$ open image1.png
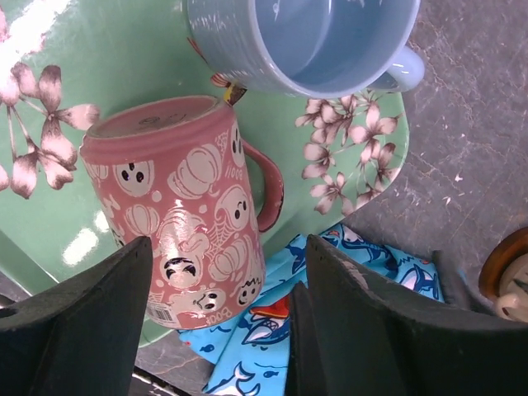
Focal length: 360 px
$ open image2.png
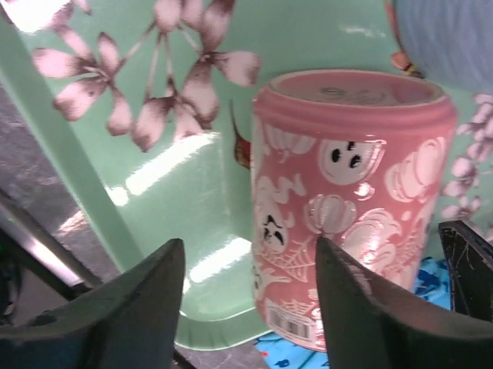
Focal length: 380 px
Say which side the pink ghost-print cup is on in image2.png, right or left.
right
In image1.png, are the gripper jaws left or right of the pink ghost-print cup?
right
